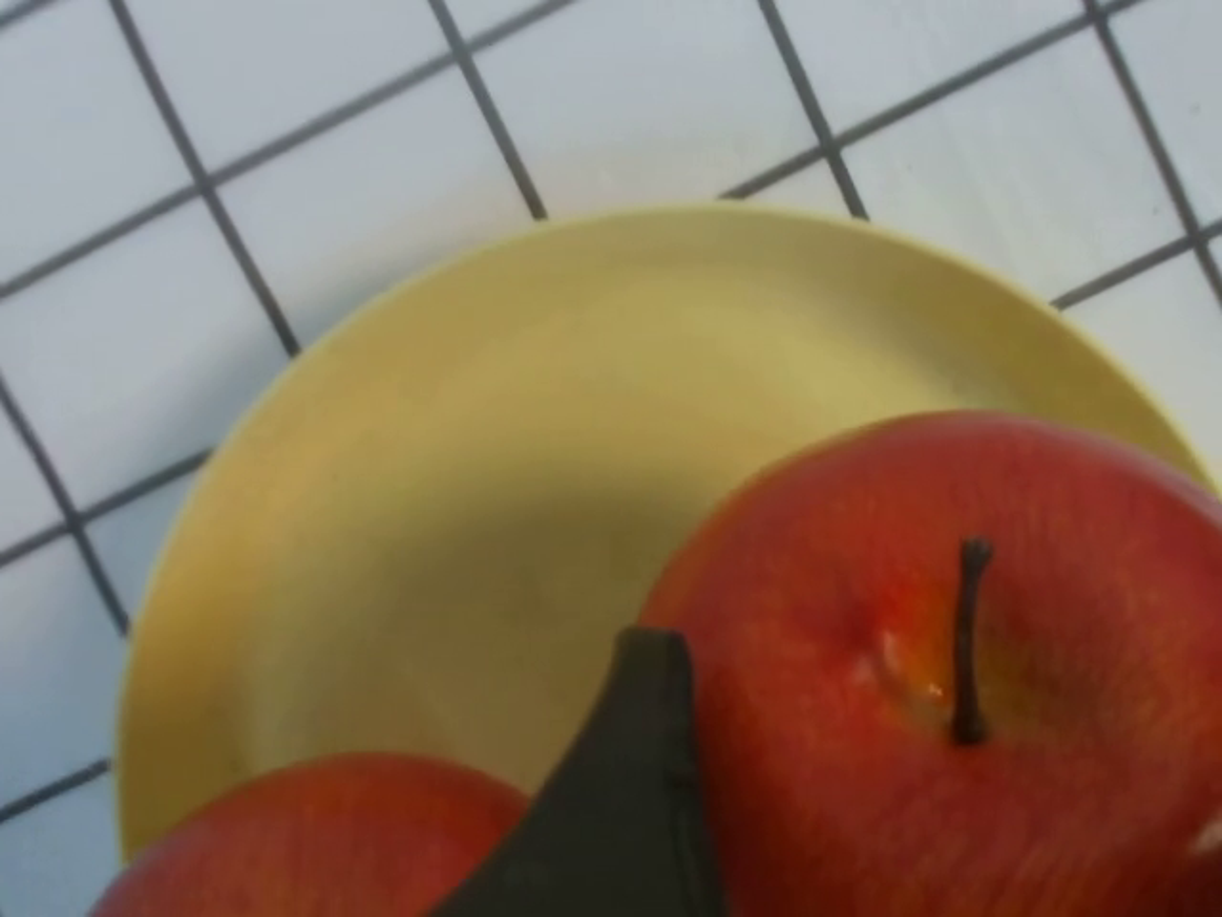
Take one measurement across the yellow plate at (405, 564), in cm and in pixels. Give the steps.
True size ≈ 15.7 cm
Edges: (127, 692), (1011, 287)
Size in the image = sqrt((1011 - 127)^2 + (692 - 287)^2) = 972 px
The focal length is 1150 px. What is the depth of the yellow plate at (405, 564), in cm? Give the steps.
Depth = focal length * true size / size in the image = 1150 * 15.7 / 972 = 18.6 cm
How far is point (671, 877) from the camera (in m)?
0.07
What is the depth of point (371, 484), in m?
0.20
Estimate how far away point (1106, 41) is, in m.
0.20
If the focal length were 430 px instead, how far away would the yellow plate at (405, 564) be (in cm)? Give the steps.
Depth = focal length * true size / size in the image = 430 * 15.7 / 972 = 6.9 cm
